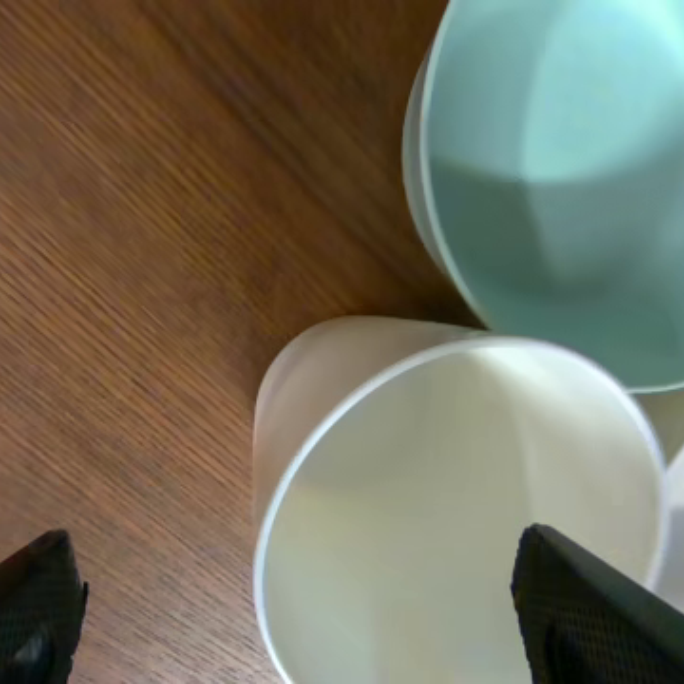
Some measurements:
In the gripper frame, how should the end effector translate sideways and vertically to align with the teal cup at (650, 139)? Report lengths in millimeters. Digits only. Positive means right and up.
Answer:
+104, +46
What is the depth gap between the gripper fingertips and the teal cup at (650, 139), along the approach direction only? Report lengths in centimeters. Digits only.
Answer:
12.1
